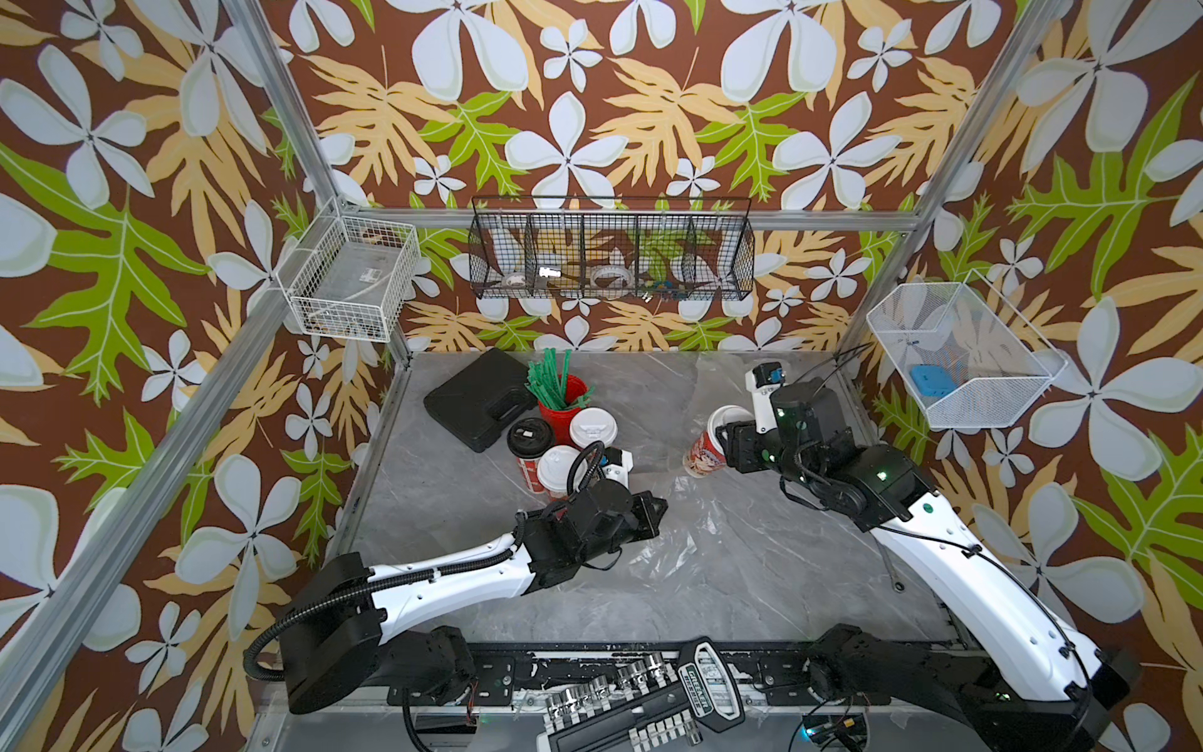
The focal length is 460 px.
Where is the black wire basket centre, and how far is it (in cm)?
(551, 247), 101.1 cm
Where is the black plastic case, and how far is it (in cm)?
(482, 398), 107.3 cm
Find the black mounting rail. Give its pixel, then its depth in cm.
(495, 675), 75.9 cm
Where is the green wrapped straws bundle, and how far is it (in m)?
(548, 377), 0.962 m
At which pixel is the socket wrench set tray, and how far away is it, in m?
(649, 705), 0.728 m
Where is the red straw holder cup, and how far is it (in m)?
(556, 422), 0.878 m
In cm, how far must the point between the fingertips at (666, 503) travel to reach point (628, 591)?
15.6
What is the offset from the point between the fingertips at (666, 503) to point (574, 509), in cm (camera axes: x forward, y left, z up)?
-18.0, 14.4, 3.2
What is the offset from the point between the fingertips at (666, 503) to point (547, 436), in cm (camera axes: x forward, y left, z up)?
8.5, 20.9, 10.5
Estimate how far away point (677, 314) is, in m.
1.176
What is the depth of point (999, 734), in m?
0.429
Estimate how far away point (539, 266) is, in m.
1.003
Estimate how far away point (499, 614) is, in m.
0.827
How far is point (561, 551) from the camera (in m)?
0.590
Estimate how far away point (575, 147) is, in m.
0.853
